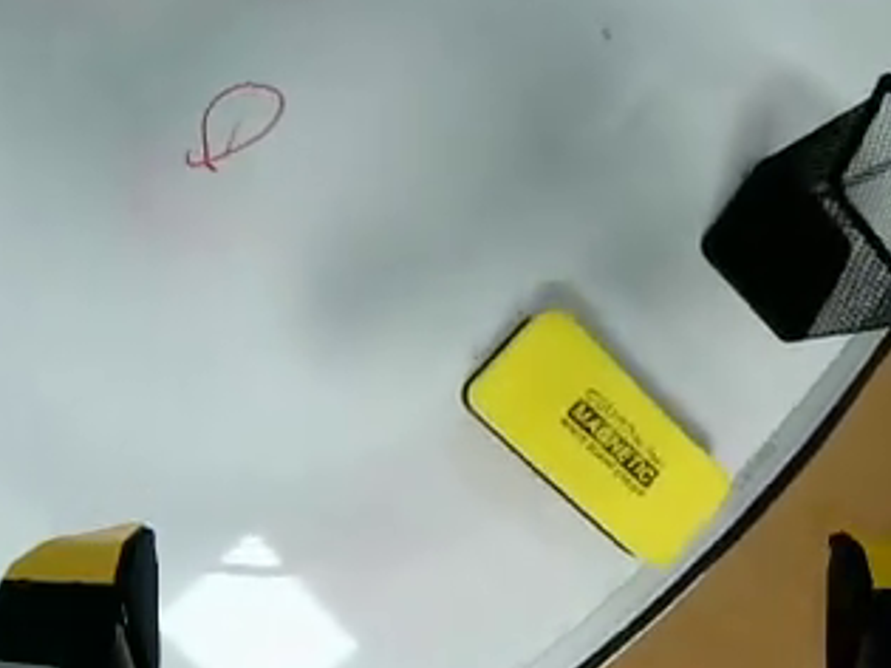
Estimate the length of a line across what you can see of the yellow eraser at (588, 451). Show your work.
Physical size: about 4.9 cm
Edges: (555, 485), (647, 393)
Apparent size = sqrt((647 - 555)^2 + (485 - 393)^2) = 130 px
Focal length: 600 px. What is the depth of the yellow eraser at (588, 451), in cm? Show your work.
Depth = focal length * physical size / apparent size = 600 * 4.9 / 130 = 22.6 cm
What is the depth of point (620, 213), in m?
0.26
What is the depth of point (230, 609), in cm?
20.1
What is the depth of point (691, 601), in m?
1.03
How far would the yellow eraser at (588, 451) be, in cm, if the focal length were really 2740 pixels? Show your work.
Depth = focal length * physical size / apparent size = 2740 * 4.9 / 130 = 103.3 cm
